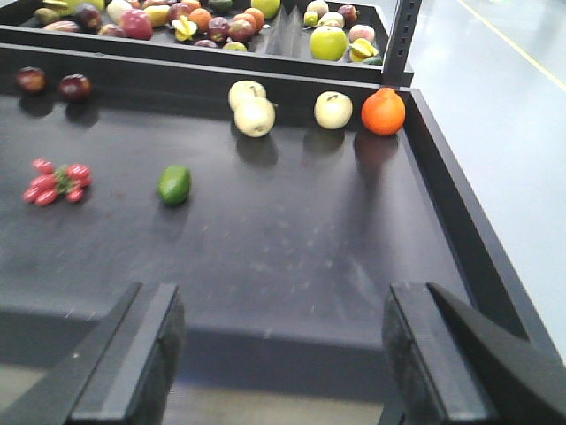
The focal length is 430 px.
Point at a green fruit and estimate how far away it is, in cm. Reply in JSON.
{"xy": [173, 188], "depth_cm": 67.0}
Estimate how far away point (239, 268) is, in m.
0.591
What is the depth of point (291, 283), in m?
0.576
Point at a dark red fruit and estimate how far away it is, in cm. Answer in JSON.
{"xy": [75, 88], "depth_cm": 92.5}
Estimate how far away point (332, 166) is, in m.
0.835
